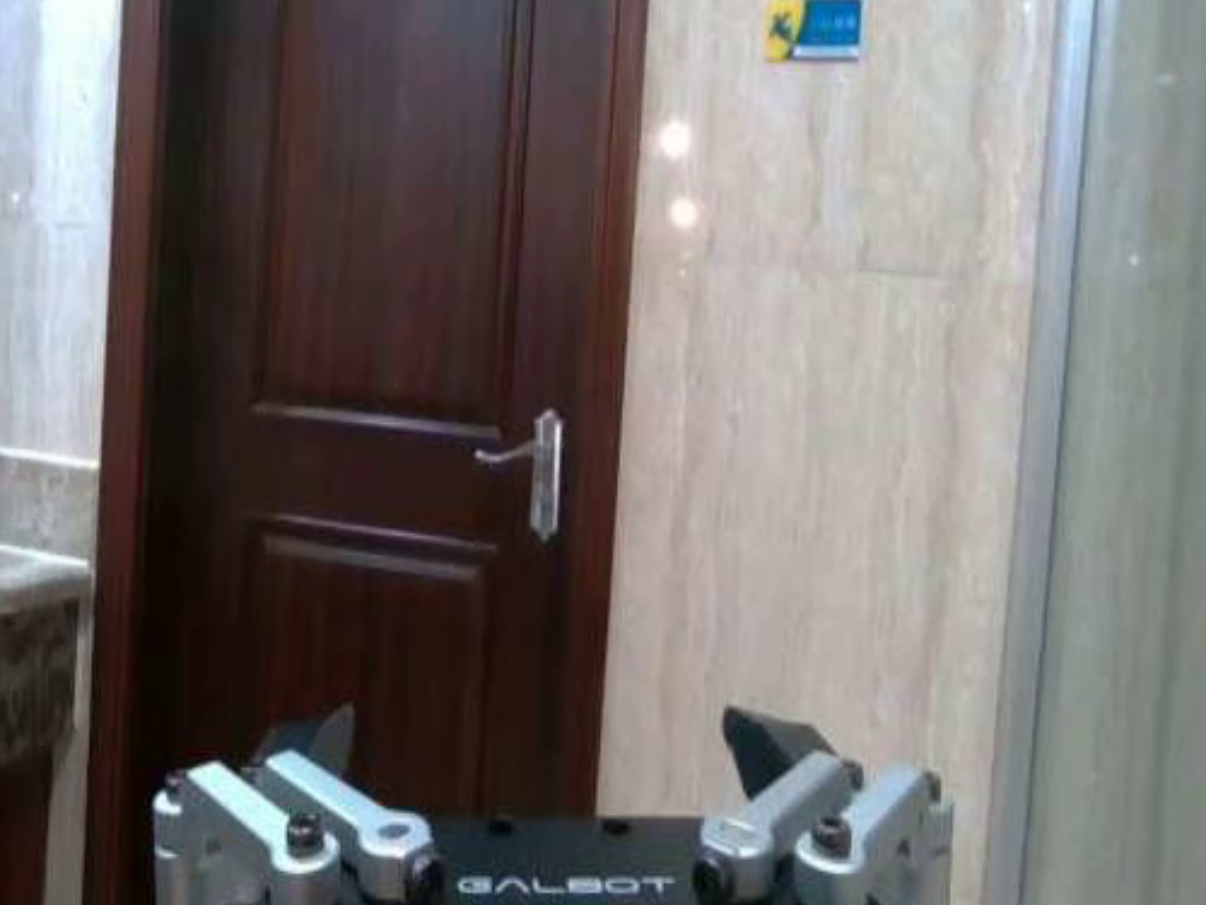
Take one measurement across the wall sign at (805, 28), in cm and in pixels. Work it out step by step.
Real size ≈ 12.1 cm
Edges: (765, 28), (859, 28)
Apparent size = 859 − 765 = 94 px
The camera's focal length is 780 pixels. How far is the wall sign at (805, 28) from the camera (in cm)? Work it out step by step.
Depth = focal length × real size ÷ apparent size = 780 × 12.1 ÷ 94 = 100.4 cm
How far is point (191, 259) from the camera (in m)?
1.310
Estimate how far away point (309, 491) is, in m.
1.285
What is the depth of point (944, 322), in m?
1.015
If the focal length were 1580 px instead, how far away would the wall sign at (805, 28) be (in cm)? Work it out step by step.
Depth = focal length × real size ÷ apparent size = 1580 × 12.1 ÷ 94 = 203.4 cm
